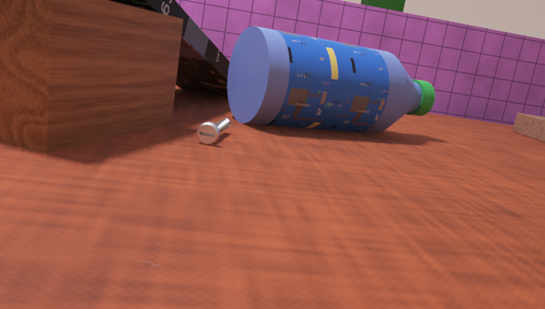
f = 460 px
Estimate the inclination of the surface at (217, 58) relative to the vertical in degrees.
~0°.
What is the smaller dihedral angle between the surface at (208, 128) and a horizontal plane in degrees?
~89°.
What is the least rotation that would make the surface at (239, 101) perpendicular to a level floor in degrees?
~0°.
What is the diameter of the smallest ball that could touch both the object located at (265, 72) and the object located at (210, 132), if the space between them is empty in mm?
~29 mm.
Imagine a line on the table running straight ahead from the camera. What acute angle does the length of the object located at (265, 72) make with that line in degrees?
~61°.
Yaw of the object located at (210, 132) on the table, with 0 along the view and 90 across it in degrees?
~5°.
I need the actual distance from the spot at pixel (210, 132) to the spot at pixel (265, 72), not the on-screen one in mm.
~76 mm.
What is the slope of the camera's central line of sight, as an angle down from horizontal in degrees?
~12°.
